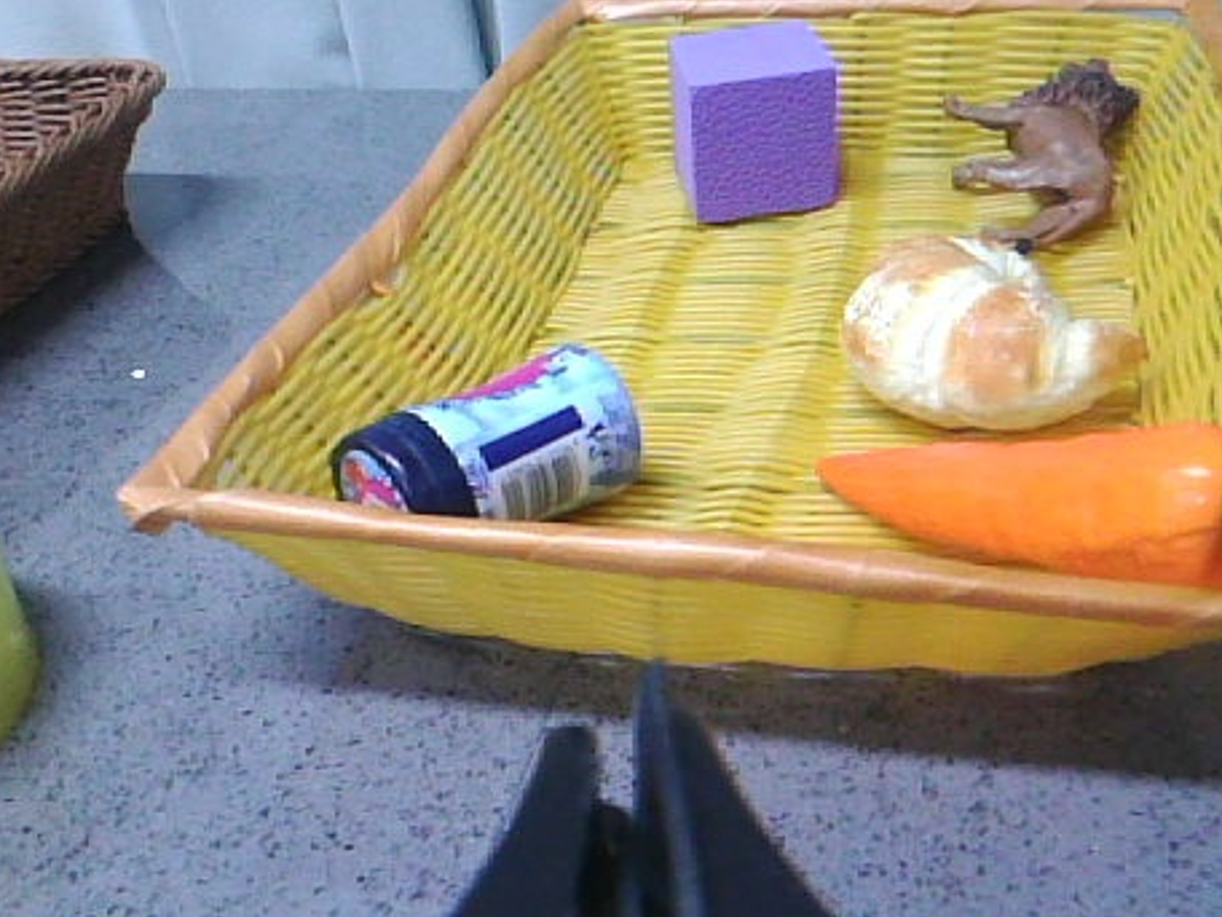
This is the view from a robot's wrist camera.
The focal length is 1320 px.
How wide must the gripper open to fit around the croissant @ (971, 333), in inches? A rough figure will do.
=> 3 in
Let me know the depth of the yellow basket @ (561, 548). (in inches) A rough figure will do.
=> 12 in
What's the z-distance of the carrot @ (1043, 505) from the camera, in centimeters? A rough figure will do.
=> 32 cm
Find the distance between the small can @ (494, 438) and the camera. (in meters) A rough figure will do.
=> 0.36 m
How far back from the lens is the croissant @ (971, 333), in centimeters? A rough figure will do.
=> 40 cm
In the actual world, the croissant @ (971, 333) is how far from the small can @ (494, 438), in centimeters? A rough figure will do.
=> 15 cm
